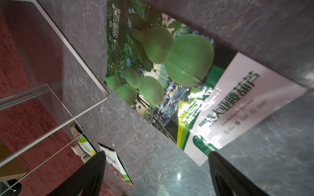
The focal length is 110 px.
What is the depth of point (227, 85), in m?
0.092
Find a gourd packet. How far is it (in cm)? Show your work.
Location: (169, 68)
Endpoints: (160, 131), (211, 37)
Size in the image = √((211 − 160)² + (131 − 37)²) = 107 px
Physical size ≈ 11.1 cm
Depth = focal length × physical size ÷ size in the image = 110 × 11.1 ÷ 107 = 11.4 cm
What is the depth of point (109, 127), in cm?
26.3
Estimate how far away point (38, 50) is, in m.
0.290
